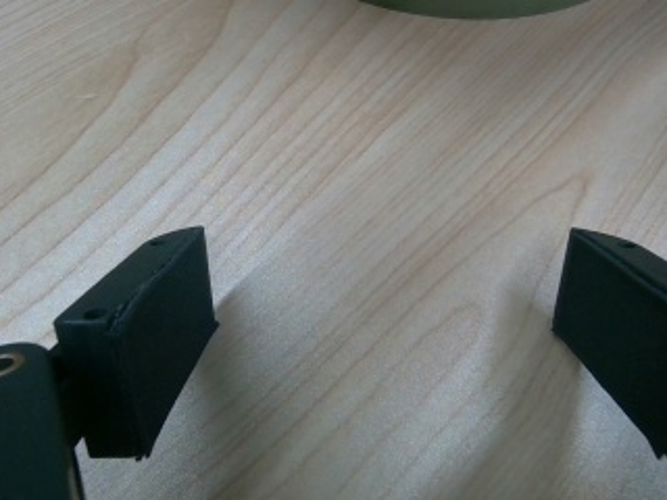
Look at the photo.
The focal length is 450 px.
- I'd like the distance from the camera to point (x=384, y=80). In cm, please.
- 13.4 centimetres
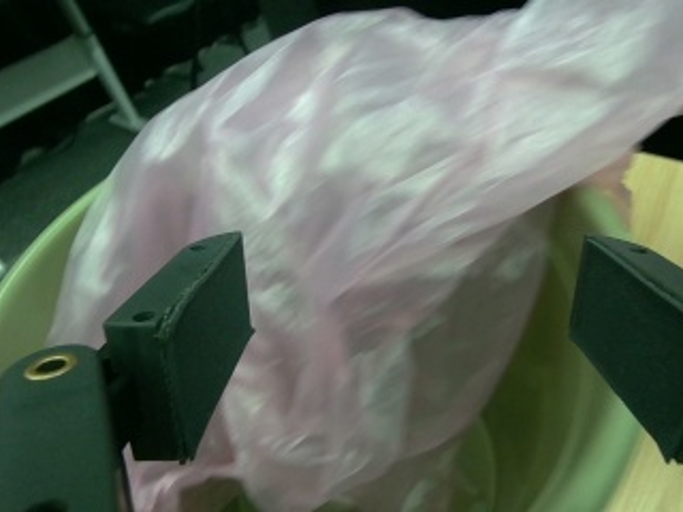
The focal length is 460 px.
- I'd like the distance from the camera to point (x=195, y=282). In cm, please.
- 8.3 centimetres
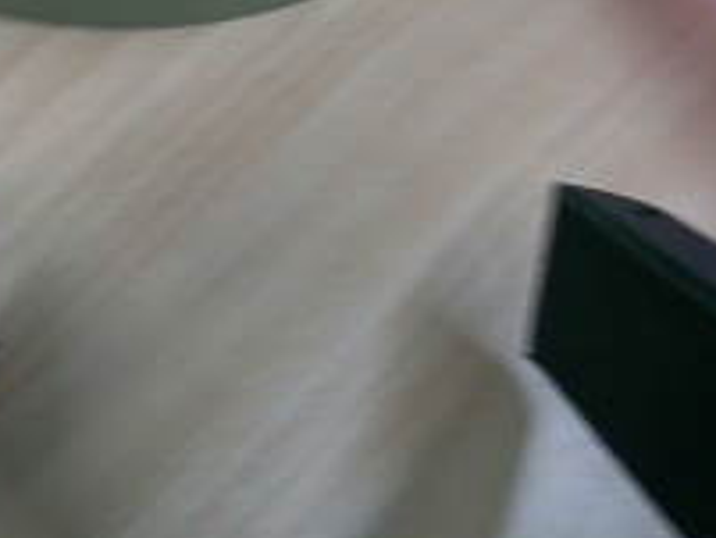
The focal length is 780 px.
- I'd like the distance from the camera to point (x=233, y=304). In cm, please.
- 10.7 centimetres
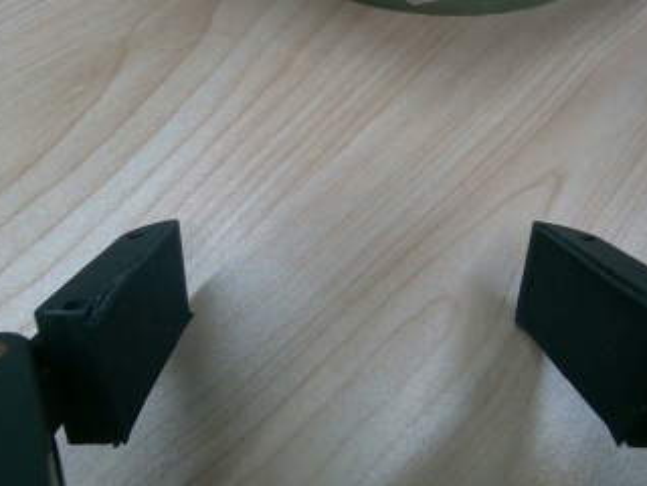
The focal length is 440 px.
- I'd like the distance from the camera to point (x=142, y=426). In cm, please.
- 9.0 centimetres
